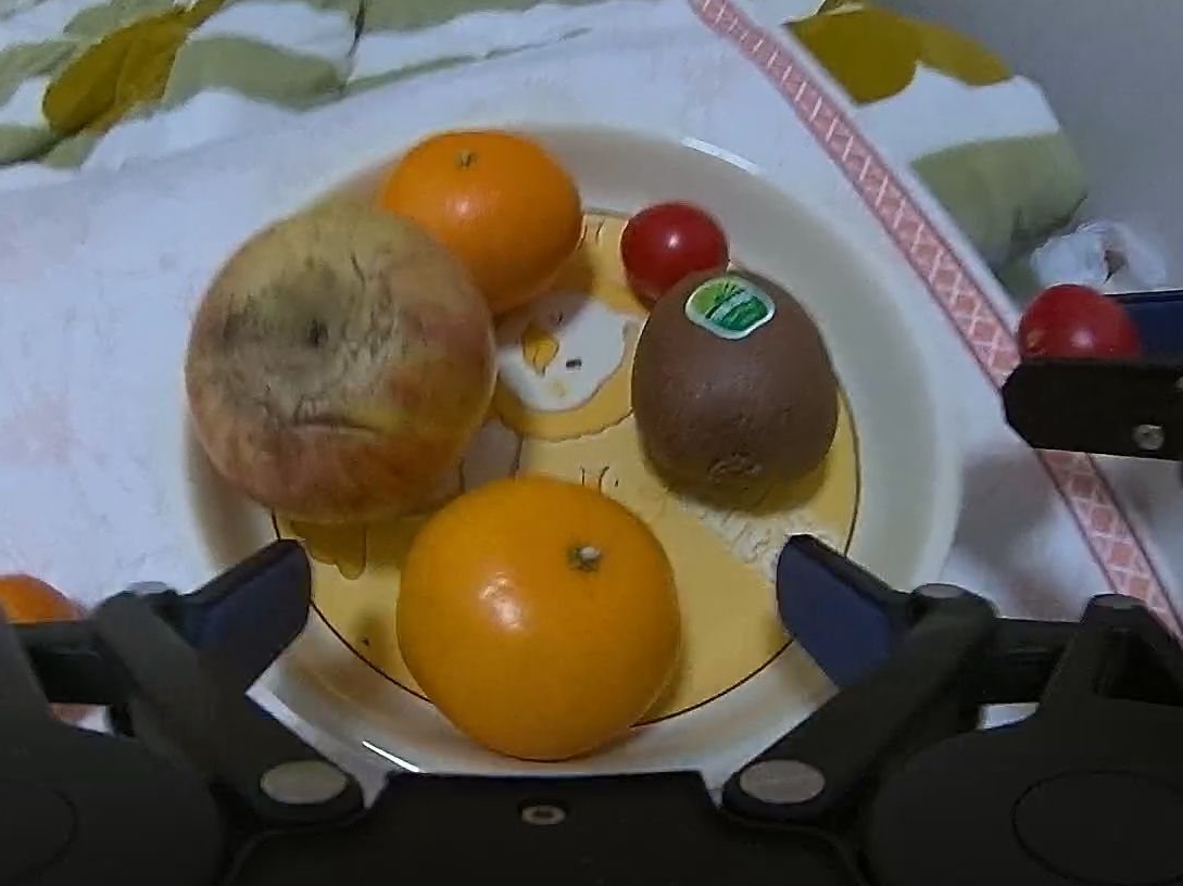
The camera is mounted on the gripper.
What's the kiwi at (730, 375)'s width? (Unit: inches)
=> 2.0 in
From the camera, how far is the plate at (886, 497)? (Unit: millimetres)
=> 199 mm
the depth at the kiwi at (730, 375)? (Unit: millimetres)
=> 187 mm
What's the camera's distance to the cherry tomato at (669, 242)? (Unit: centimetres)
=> 23.2 cm
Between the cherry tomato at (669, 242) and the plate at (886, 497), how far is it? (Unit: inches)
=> 3.7 in
